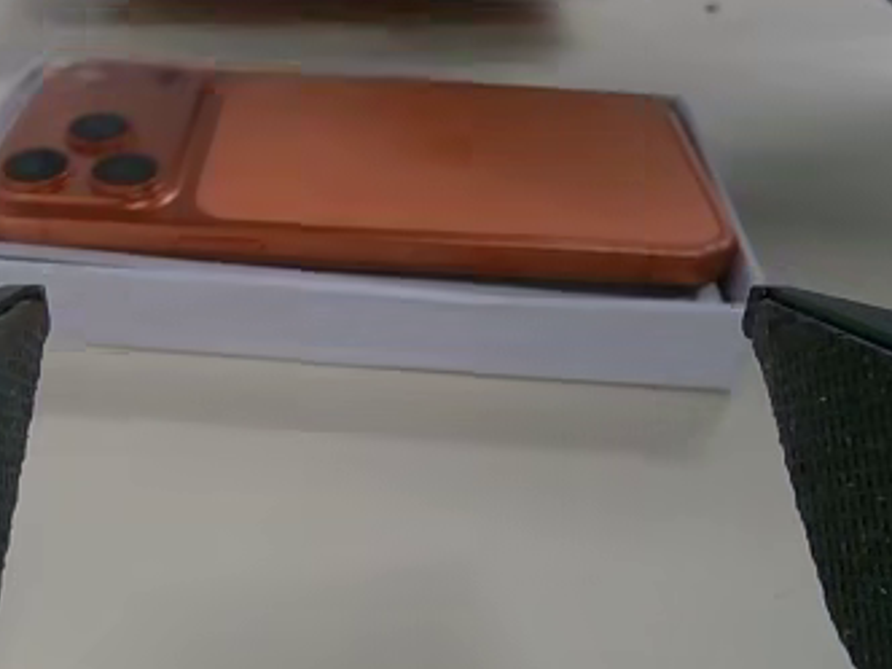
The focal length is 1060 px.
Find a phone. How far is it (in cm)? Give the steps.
Position in the image: (135, 157)
Endpoints: (1, 149), (717, 196)
Apparent span = √((717 - 1)² + (196 - 149)²) = 718 px
True span ≈ 15.9 cm
Depth = focal length · true span / apparent span = 1060 · 15.9 / 718 = 23.5 cm
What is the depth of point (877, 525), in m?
0.080
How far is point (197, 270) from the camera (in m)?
0.219
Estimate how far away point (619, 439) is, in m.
0.203
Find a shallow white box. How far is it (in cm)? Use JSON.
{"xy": [114, 302], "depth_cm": 22.2}
